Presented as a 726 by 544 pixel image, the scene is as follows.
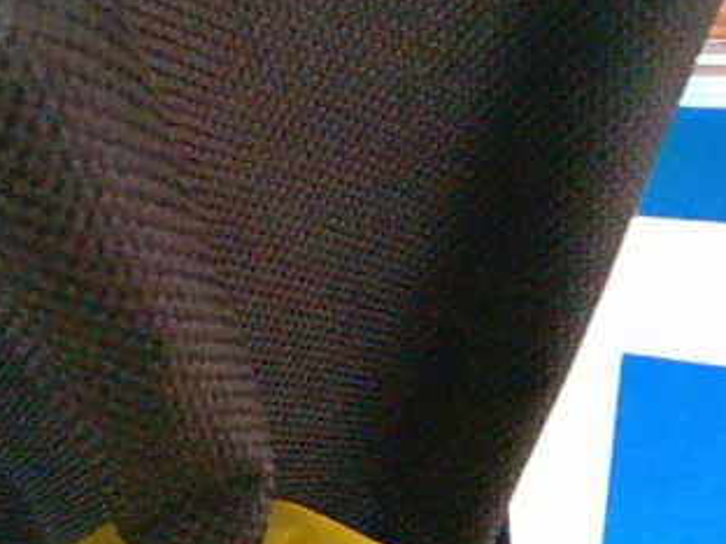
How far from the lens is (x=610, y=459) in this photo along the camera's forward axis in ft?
2.409

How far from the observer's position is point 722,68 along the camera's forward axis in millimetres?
766

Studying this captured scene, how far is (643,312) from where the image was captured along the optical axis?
2.469 ft

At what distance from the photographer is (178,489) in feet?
0.239

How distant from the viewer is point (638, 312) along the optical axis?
753mm

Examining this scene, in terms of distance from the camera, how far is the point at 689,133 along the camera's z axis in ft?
2.545

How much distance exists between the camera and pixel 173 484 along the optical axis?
7.2 centimetres

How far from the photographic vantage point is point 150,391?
6.9 centimetres

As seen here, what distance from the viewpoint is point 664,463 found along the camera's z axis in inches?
28.53
